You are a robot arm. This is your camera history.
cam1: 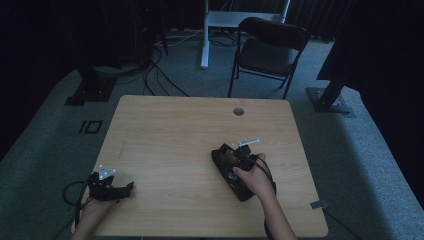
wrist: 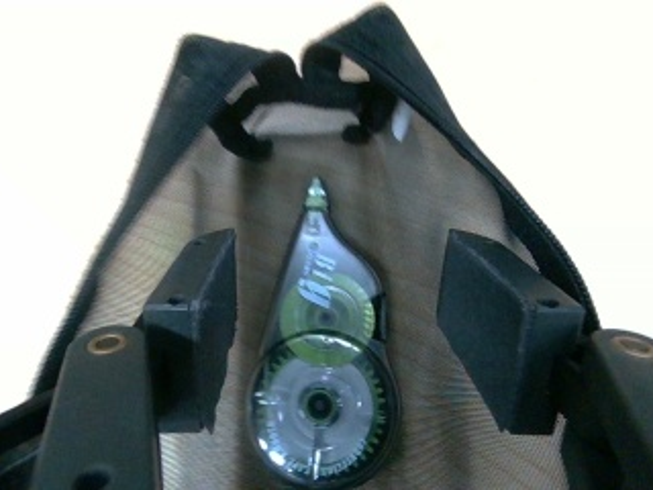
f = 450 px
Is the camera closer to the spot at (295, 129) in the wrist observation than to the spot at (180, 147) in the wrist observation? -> No.
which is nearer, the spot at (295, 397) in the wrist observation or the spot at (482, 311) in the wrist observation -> The spot at (482, 311) in the wrist observation.
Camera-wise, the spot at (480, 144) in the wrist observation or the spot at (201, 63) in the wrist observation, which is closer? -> The spot at (201, 63) in the wrist observation.
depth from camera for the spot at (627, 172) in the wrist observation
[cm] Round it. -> Approximately 18 cm.
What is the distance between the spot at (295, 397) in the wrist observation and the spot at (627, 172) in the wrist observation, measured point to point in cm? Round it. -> Approximately 15 cm.
